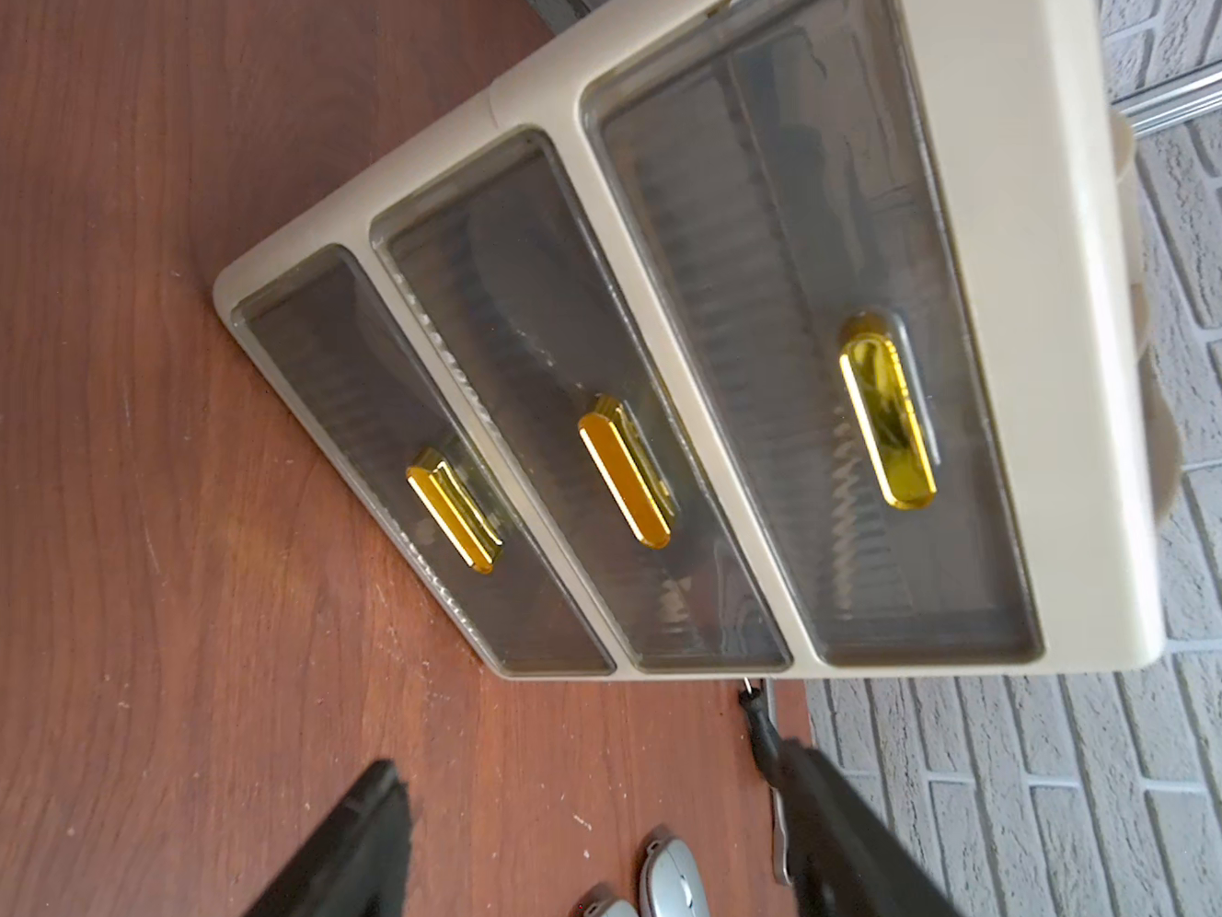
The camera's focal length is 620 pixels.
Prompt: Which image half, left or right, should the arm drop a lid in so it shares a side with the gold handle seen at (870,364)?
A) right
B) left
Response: A

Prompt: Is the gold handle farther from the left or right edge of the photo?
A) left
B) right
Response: A

